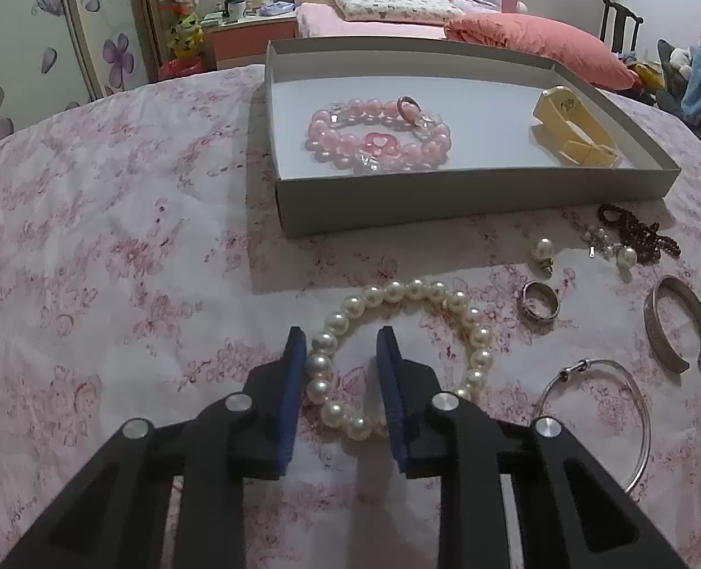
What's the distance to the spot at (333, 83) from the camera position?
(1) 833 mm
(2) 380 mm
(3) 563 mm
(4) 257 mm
4

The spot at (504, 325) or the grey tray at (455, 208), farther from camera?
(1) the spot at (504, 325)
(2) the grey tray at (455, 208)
2

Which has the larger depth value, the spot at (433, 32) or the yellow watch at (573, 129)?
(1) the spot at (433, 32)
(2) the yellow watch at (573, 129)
1

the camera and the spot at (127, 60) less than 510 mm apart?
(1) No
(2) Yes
1

